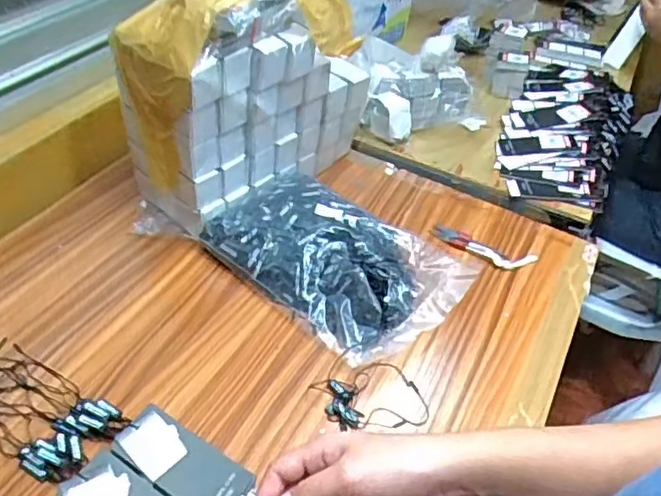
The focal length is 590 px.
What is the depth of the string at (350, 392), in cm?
56.1
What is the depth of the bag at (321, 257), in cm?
66.5
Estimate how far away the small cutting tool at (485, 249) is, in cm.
73.7
